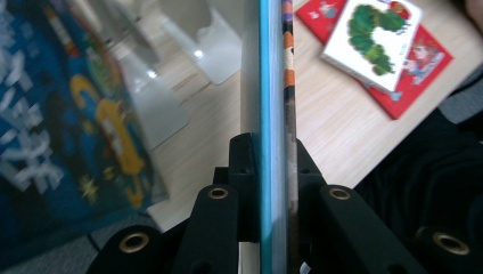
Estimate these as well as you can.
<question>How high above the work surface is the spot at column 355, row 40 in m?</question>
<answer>Its height is 0.024 m.</answer>
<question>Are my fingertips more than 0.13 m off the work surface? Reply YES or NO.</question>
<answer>YES</answer>
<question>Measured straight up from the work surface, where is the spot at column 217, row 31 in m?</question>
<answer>It's 0.000 m up.</answer>
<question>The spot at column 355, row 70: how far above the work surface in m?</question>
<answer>It's 0.024 m up.</answer>
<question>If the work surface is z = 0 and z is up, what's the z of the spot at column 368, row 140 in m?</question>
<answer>It's 0.000 m up.</answer>
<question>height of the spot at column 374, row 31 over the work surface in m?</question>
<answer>Its height is 0.024 m.</answer>
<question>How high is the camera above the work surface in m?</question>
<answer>The camera is at 0.359 m.</answer>
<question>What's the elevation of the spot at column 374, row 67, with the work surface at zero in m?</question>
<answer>Its height is 0.025 m.</answer>
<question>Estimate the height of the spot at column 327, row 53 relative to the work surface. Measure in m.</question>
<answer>It's 0.023 m up.</answer>
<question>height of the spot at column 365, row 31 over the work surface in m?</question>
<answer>Its height is 0.024 m.</answer>
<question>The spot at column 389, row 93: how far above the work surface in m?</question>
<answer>Its height is 0.018 m.</answer>
